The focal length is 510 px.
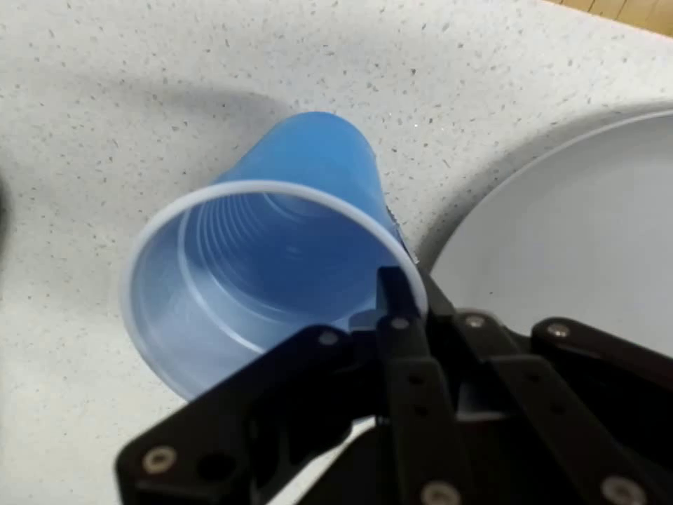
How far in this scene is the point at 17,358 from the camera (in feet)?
1.215

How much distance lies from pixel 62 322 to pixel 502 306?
0.301m

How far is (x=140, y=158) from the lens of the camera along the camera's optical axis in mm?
292

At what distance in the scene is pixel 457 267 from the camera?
318 mm

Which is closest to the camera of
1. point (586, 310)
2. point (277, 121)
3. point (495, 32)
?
point (495, 32)

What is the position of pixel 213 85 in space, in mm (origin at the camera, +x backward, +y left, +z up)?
(-270, 66, 89)

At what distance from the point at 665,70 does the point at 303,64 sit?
0.603 feet

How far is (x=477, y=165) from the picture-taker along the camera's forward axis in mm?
293

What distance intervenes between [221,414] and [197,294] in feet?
0.332

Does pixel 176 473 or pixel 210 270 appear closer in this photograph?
pixel 176 473

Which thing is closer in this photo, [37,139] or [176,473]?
[176,473]

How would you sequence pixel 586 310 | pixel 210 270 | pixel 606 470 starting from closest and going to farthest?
1. pixel 606 470
2. pixel 210 270
3. pixel 586 310

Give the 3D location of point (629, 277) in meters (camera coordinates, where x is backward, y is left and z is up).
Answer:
(-0.325, -0.180, -0.015)

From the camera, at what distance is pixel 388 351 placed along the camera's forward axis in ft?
0.369

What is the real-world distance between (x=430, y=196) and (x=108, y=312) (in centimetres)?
23.0

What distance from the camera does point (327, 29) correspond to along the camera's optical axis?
257 mm

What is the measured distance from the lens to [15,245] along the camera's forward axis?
0.322m

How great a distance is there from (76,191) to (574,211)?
11.61 inches

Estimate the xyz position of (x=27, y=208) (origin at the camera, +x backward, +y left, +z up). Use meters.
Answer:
(-0.309, 0.191, 0.027)

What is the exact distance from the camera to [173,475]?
3.17 inches

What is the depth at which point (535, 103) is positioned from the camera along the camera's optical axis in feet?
0.901

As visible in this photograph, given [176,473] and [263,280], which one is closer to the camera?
[176,473]

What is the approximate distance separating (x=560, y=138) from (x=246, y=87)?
173mm
